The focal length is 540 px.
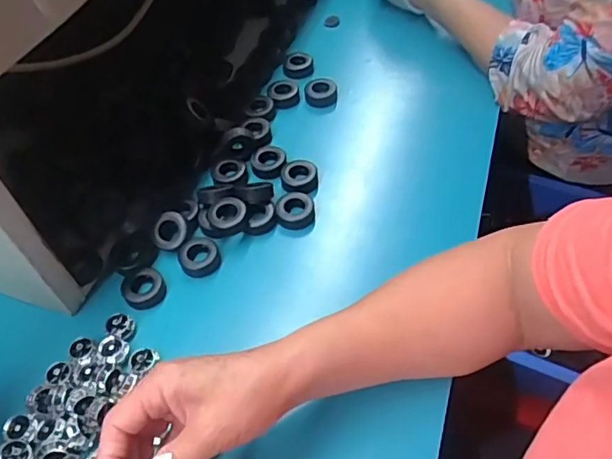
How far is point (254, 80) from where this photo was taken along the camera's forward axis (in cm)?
66.8

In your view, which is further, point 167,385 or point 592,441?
point 167,385

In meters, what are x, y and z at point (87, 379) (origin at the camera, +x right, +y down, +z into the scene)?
(-0.174, 0.119, 0.415)

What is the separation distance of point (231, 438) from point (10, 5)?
0.311 meters

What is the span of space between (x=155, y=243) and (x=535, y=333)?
1.087 ft

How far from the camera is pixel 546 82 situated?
58.1cm

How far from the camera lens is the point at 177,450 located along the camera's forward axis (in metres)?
0.308

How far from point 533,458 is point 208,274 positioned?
0.976 feet

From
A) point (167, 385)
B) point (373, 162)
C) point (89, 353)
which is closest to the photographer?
point (167, 385)

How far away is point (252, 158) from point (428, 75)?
0.271 metres

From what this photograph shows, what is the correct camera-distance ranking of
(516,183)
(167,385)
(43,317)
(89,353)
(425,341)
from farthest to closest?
(516,183)
(43,317)
(89,353)
(425,341)
(167,385)

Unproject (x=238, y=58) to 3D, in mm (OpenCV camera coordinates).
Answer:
(-106, -266, 837)

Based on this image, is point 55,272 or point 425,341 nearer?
point 425,341

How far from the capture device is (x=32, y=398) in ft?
1.334

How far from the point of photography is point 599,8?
1.794ft

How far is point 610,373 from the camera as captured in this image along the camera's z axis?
0.931 ft

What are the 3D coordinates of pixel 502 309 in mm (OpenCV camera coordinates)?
(135, 56, 379)

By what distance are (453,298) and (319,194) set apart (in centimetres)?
21.3

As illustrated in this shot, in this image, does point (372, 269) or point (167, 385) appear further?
point (372, 269)

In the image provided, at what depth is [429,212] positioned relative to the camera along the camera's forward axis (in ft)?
1.802

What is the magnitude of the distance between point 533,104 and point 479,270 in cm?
30.9

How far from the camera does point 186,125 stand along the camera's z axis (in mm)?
571

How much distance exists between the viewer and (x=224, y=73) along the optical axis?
2.170 feet
